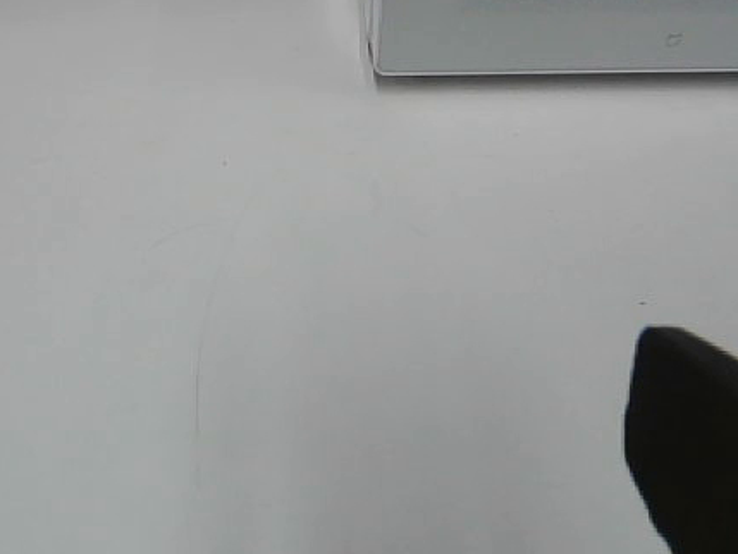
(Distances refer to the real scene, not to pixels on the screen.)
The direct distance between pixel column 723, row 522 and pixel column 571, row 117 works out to 45 cm.
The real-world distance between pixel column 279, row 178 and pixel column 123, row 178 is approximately 9 cm.
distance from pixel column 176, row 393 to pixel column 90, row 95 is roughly 23 cm
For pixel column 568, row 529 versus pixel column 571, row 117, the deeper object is pixel column 571, row 117.
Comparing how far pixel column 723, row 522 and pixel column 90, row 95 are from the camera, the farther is pixel column 90, row 95.
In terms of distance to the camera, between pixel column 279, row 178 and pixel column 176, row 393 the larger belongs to pixel column 279, row 178.
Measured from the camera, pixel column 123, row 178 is 48 cm away.
